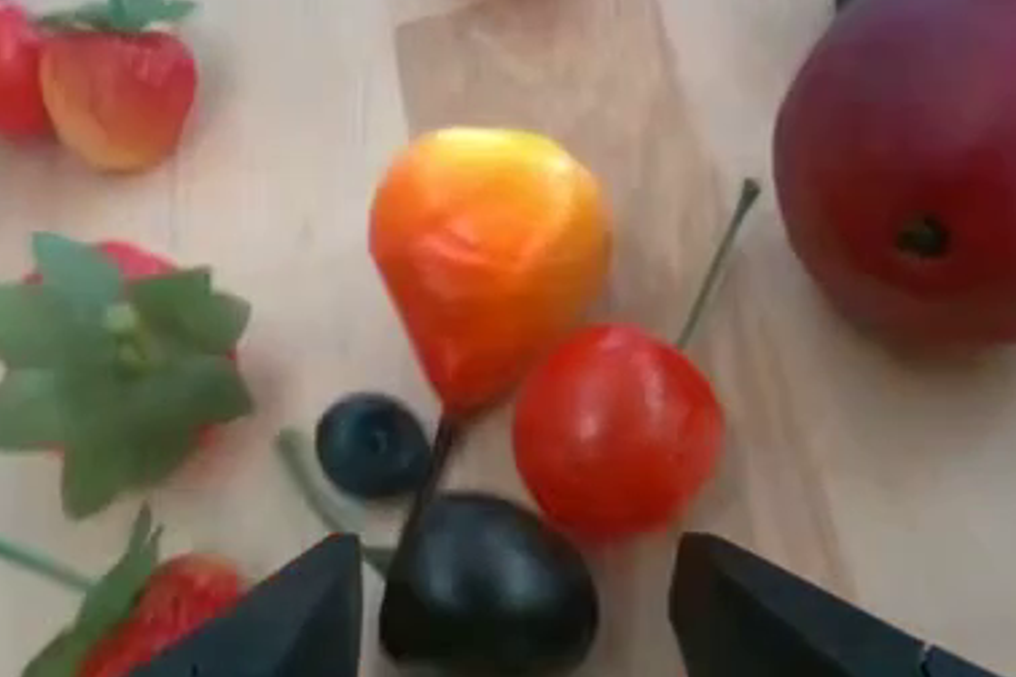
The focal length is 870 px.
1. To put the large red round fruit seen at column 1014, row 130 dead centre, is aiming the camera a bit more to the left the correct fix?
No.
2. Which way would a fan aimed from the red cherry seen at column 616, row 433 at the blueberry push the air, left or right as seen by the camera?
Left.
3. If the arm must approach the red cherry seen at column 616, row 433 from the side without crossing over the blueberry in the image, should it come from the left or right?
Right.
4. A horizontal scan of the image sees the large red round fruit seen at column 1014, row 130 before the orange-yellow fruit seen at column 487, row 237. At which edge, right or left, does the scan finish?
Left.
